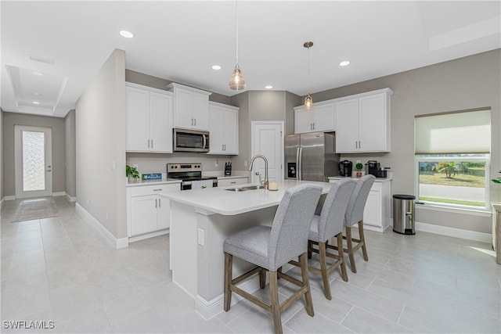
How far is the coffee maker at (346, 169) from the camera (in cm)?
457.8
